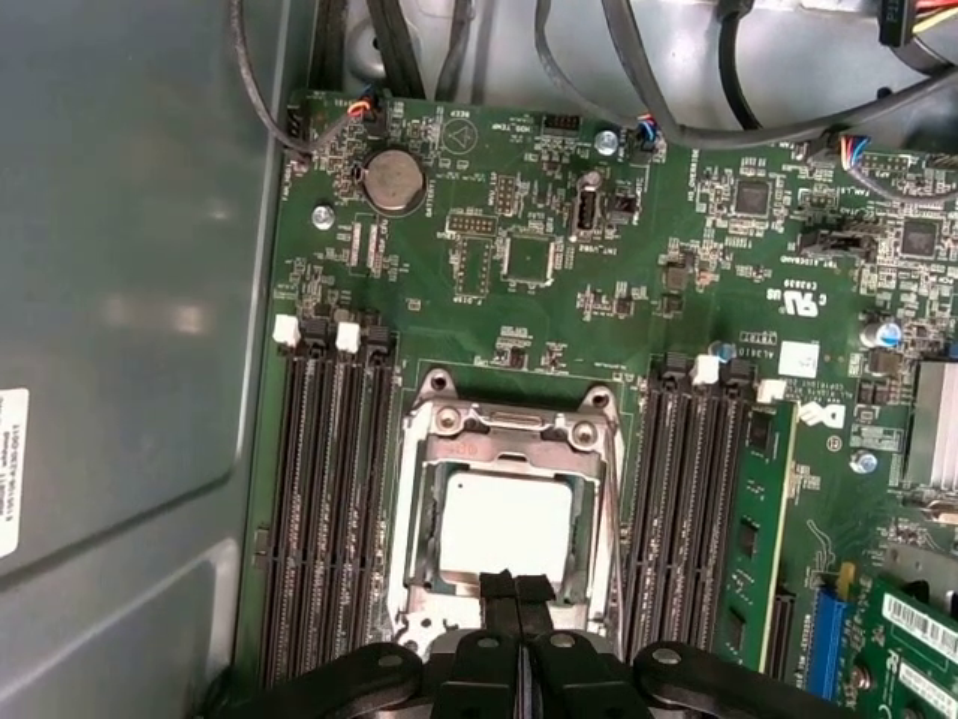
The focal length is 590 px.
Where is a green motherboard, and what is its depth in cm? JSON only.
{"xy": [530, 255], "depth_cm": 20.4}
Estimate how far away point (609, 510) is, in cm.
20.4
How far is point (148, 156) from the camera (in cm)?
13.5
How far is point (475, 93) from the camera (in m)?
0.218
